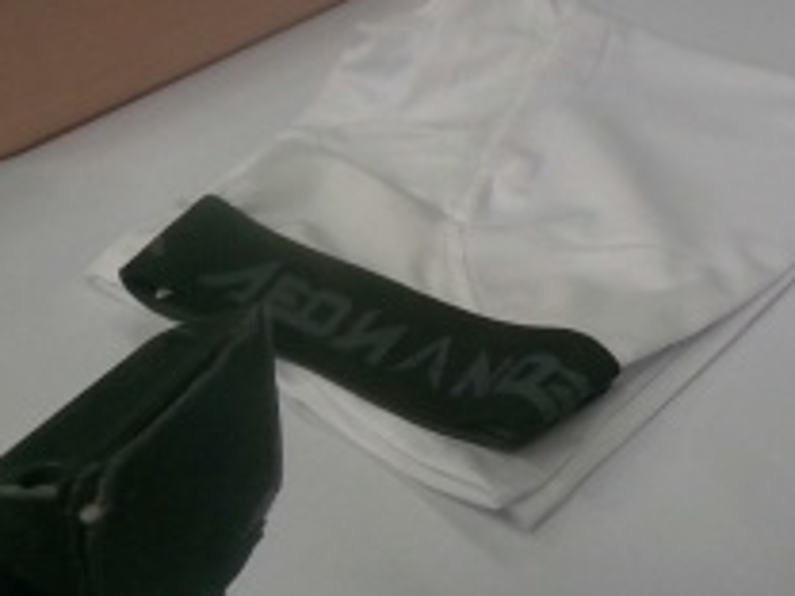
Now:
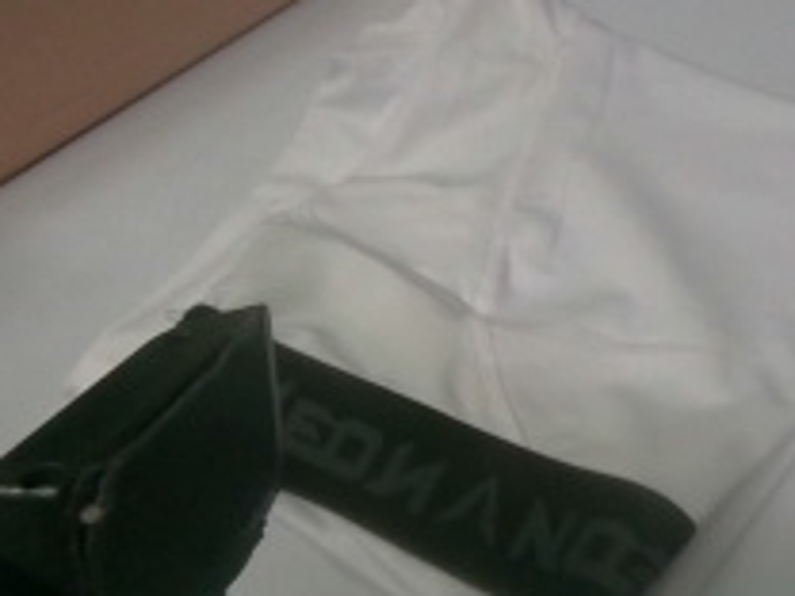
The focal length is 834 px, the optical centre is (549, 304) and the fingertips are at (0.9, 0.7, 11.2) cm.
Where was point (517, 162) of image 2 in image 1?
[509, 112]
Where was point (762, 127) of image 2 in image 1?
[737, 88]
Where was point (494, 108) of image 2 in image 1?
[494, 72]
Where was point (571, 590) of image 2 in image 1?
[498, 411]
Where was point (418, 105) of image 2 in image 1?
[427, 68]
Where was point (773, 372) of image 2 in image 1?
[719, 268]
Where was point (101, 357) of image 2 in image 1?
[121, 253]
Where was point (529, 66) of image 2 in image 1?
[529, 39]
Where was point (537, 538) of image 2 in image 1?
[476, 377]
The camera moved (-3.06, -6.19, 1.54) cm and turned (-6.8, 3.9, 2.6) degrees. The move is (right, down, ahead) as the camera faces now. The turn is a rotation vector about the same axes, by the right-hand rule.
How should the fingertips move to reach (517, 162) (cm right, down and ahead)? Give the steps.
Match in image 1: (509, 112)
Lens distortion: small
Without the rotation = (509, 112) rotated by (6.8, -3.9, -2.6) degrees = (438, 6)
Shift in y = 6 - 162 = -156 px
Pixels from centre = 6 - 304 = -298 px
Depth = (focal length · move down - pixels from centre · move ahead) / shift = (834 · (-6.19) - (-298) · 1.54) / (-156) = (-5162.46 - (-458.92)) / (-156) = -4703.54 / (-156) = 30.2 cm
Right of the camera = (x - centre x) · depth / focal length = (517 - 549) · 30.2 / 834 = -1.2 cm
Down from the camera = (y - centre y) · depth / focal length = (162 - 304) · 30.2 / 834 = -5.1 cm
From the fingertips = (right, down, depth) - fingertips = (-1.2, -5.1, 30.2) - (0.9, 0.7, 11.2) = (-2.1, -5.8, 19.0) cm
Would the fingertips close on that exact spot? no
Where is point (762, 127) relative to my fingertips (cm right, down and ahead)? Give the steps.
Match in image 1: (737, 88)
Lens distortion: small
Without the rotation = (737, 88) rotated by (6.8, -3.9, -2.6) degrees = (672, -25)
Shift in y = -25 - 127 = -152 px
Pixels from centre = -25 - 304 = -329 px
Depth = (focal length · move down - pixels from centre · move ahead) / shift = (834 · (-6.19) - (-329) · 1.54) / (-152) = (-5162.46 - (-506.66)) / (-152) = -4655.8 / (-152) = 30.6 cm
Right of the camera = (x - centre x) · depth / focal length = (762 - 549) · 30.6 / 834 = 7.8 cm
Down from the camera = (y - centre y) · depth / focal length = (127 - 304) · 30.6 / 834 = -6.5 cm
From the fingertips = (right, down, depth) - fingertips = (7.8, -6.5, 30.6) - (0.9, 0.7, 11.2) = (6.9, -7.2, 19.4) cm
Would the fingertips close on that exact spot? no
